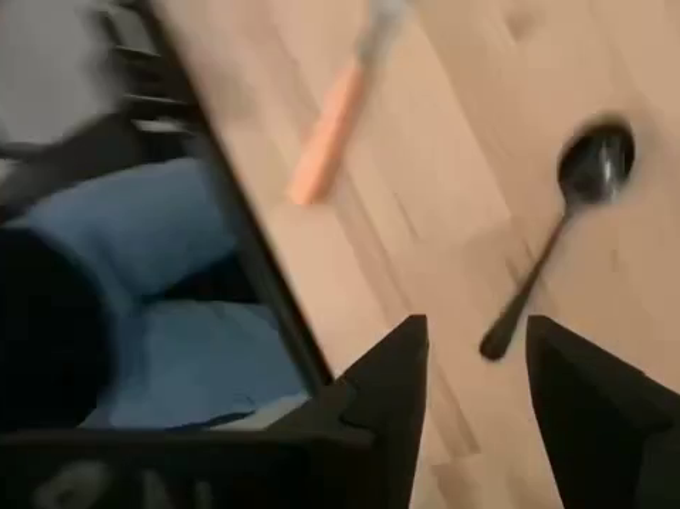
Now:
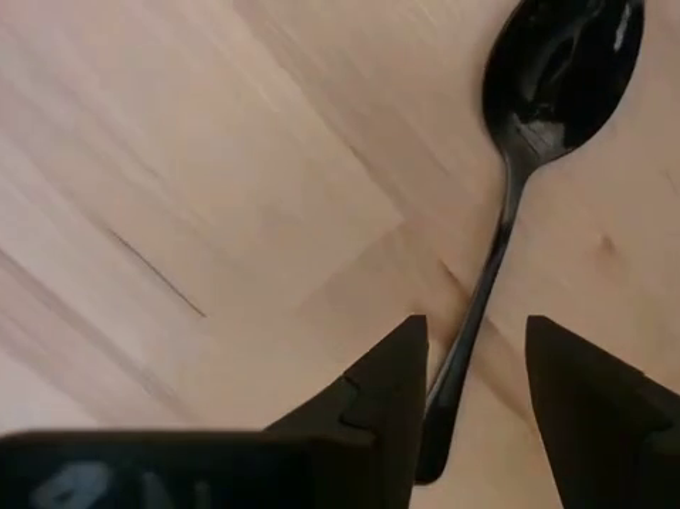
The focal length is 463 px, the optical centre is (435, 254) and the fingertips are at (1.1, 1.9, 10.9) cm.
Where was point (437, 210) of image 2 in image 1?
[528, 216]
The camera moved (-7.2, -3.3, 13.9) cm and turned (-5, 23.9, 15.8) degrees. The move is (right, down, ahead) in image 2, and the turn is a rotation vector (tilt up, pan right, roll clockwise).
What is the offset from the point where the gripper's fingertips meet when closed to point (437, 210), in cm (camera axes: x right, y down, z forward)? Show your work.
Match in image 1: (528, 216)
Lens distortion: small
Without the rotation = (528, 216) rotated by (5, -23.9, -15.8) degrees = (314, 177)
Disparity in x = 314 - 437 = -123 px
Pixels from centre = 314 - 435 = -121 px
Depth = (focal length * move right - pixels from centre * move ahead) / disparity = (463 * (-7.2) - (-121) * 13.9) / (-123) = (-3333.6 - (-1681.9)) / (-123) = -1651.7 / (-123) = 13.4 cm
Right of the camera = (x - centre x) * depth / focal length = (437 - 435) * 13.4 / 463 = 0.1 cm
Down from the camera = (y - centre y) * depth / focal length = (210 - 254) * 13.4 / 463 = -1.3 cm
From the fingertips = (right, down, depth) - fingertips = (0.1, -1.3, 13.4) - (1.1, 1.9, 10.9) = (-1.0, -3.2, 2.5) cm
Between the fingers? no
